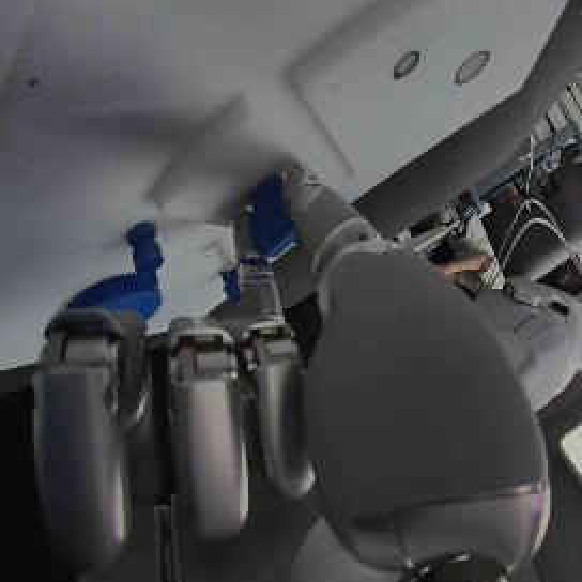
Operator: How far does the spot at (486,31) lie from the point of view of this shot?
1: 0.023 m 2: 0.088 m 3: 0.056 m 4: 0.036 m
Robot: 2
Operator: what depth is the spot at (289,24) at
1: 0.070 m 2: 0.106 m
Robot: 1
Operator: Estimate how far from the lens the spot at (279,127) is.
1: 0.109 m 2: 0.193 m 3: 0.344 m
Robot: 1
